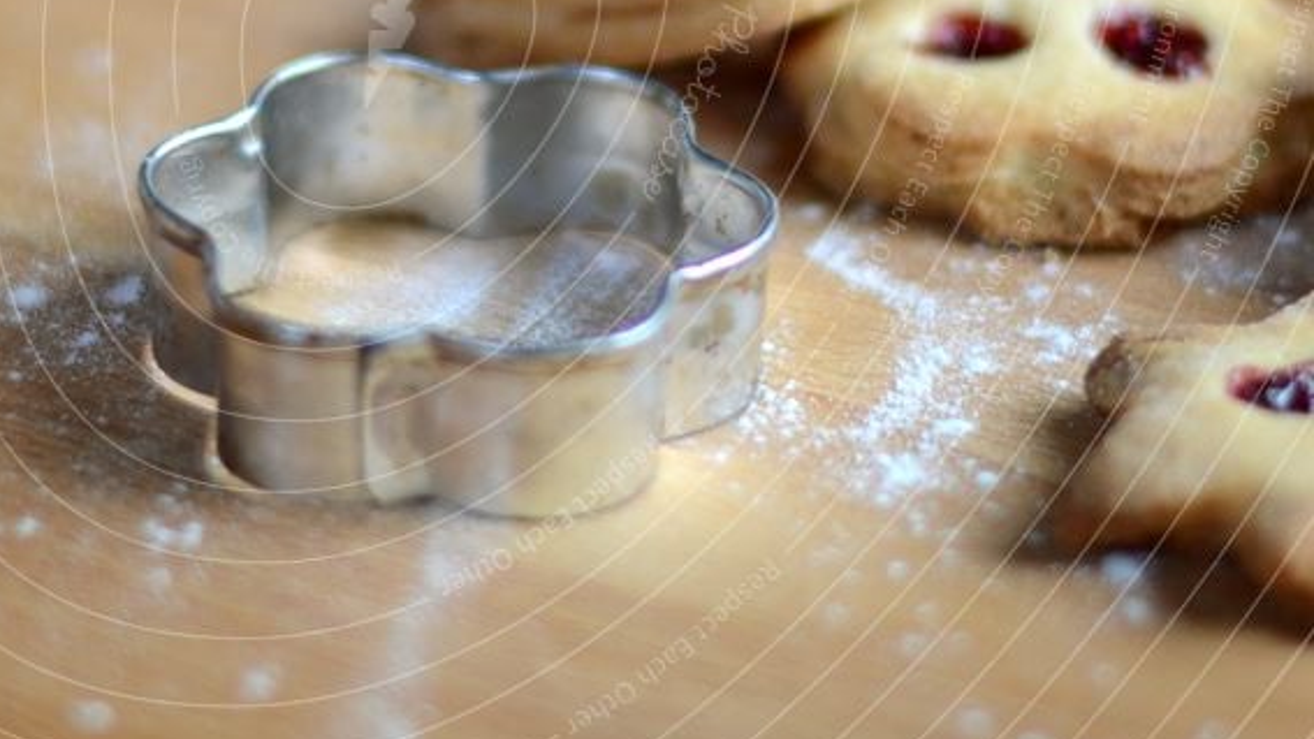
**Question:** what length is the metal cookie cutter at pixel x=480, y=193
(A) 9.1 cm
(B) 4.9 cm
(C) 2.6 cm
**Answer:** B

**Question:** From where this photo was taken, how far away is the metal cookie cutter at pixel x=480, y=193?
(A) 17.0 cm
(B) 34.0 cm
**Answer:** B

